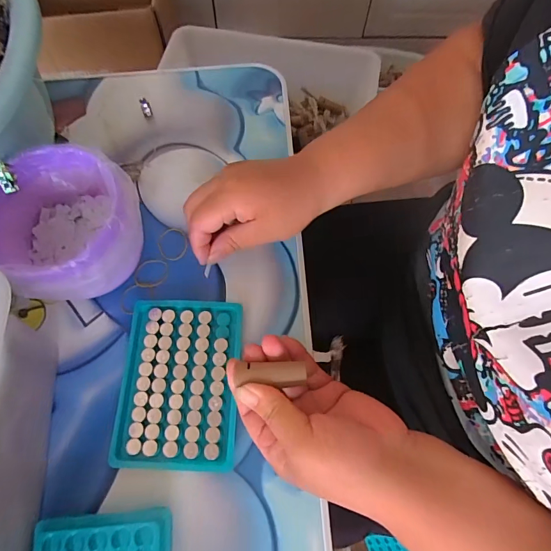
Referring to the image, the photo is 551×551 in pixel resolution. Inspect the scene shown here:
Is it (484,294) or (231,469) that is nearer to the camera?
(484,294)

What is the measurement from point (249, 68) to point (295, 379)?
37.0 centimetres

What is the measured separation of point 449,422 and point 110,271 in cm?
29.4

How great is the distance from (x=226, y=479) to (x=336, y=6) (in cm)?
109.9

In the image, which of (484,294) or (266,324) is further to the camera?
(266,324)

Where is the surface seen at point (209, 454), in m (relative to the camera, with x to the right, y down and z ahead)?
(-0.050, 0.135, 0.282)

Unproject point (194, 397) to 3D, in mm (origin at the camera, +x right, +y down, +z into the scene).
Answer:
(-65, 98, 296)

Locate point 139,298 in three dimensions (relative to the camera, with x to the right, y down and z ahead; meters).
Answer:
(-0.122, 0.021, 0.334)

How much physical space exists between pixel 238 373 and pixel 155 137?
28.9cm

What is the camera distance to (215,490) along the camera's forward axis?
0.918 feet

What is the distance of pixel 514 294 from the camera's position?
204 mm

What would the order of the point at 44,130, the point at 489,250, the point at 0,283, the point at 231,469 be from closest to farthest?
the point at 489,250 → the point at 0,283 → the point at 231,469 → the point at 44,130

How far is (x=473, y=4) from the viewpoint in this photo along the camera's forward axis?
96.2 cm

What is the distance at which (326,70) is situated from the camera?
692mm

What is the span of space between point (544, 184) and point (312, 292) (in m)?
0.259

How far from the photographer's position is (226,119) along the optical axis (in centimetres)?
42.2

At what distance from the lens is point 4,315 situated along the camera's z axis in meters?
0.236

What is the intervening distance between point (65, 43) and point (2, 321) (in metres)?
0.673

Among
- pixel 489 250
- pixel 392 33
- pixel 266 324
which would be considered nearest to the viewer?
pixel 489 250

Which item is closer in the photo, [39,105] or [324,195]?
[324,195]

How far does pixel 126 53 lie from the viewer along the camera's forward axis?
2.431 ft

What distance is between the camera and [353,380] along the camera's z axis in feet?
1.243

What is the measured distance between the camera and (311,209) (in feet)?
1.012
